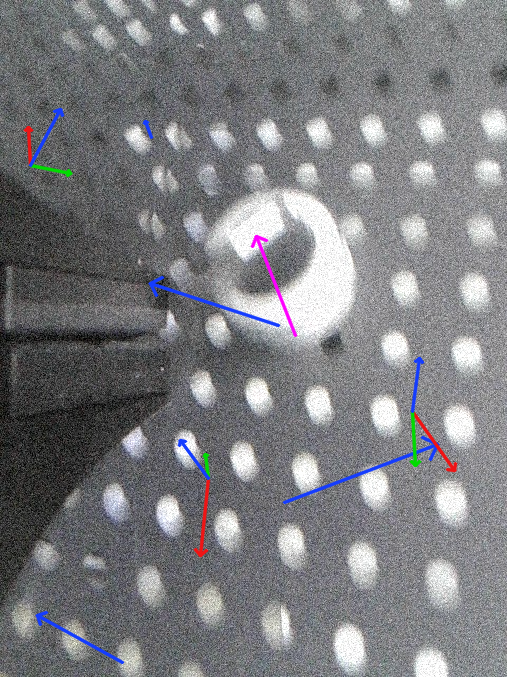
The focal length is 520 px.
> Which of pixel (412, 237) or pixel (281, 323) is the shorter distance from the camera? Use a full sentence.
Checking pixel (412, 237) against pixel (281, 323), the one with less depth is pixel (281, 323).
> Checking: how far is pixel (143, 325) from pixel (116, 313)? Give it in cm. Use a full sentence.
The real-world distance between pixel (143, 325) and pixel (116, 313) is approximately 0.9 centimeters.
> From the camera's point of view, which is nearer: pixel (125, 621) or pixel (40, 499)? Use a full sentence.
Depth-wise, of pixel (125, 621) and pixel (40, 499), the nearer is pixel (40, 499).
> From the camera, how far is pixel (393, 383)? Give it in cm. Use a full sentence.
Pixel (393, 383) appears at a camera distance of 13.7 centimeters.
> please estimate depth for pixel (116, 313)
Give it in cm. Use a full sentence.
Looking through the camera, pixel (116, 313) is about 9.1 centimeters away.
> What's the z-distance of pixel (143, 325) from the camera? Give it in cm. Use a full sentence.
Looking through the camera, pixel (143, 325) is about 10.0 centimeters away.
